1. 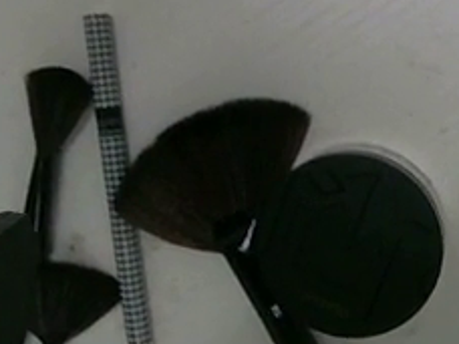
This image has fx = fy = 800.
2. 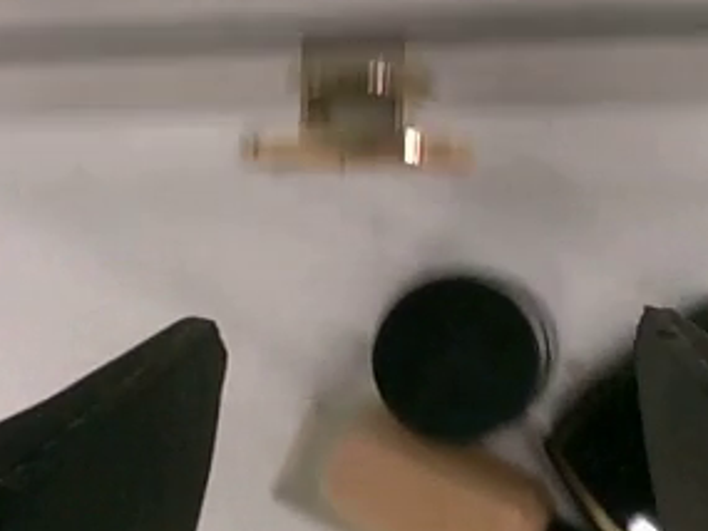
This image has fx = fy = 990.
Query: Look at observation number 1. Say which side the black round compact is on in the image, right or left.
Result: Right
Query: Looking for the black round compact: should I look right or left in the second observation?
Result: Right
